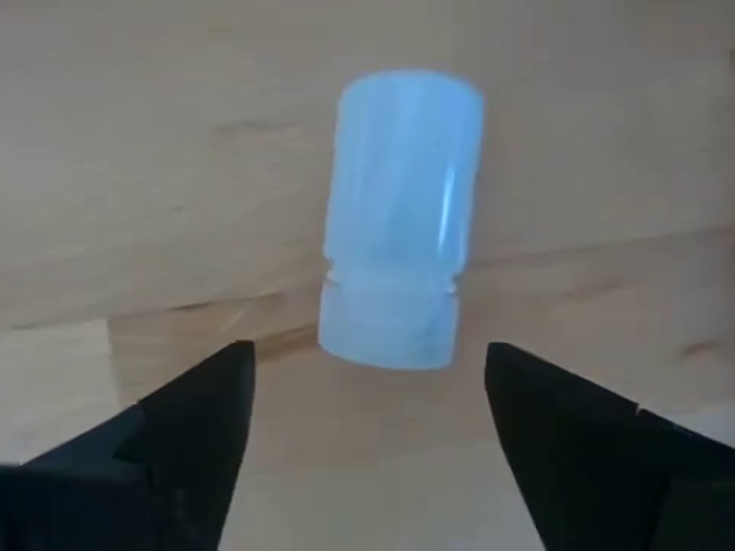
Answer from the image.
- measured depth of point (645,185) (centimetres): 14.1
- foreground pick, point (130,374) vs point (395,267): point (395,267)
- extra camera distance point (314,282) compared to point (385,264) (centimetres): 2.7
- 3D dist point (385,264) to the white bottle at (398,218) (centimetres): 1.1
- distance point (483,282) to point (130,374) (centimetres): 10.1
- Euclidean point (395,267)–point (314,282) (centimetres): 3.5
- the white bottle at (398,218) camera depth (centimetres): 11.0
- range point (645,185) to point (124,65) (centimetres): 14.8
